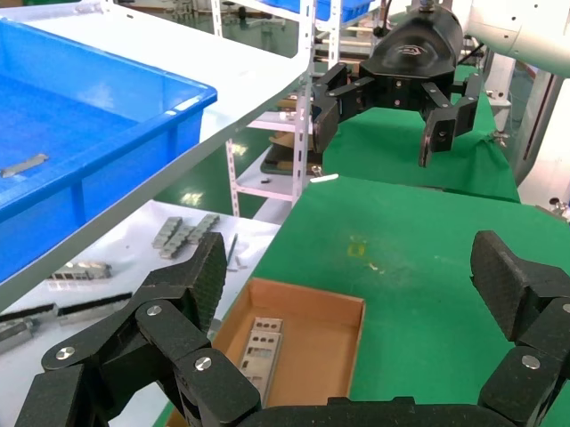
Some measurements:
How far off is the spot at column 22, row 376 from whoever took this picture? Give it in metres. Seen from the camera, the spot at column 22, row 376 lies at a depth of 0.663 metres.
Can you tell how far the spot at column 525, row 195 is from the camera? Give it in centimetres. From where the picture was taken, the spot at column 525, row 195 is about 180.9 centimetres away.
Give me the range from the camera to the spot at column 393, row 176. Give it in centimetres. The spot at column 393, row 176 sits 140.1 centimetres from the camera.
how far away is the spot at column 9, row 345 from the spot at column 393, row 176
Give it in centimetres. Straight-line distance, the spot at column 393, row 176 to the spot at column 9, row 345: 117.4 centimetres.
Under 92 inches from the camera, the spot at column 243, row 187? Yep
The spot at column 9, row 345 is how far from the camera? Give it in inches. Seen from the camera, the spot at column 9, row 345 lies at a depth of 27.8 inches.
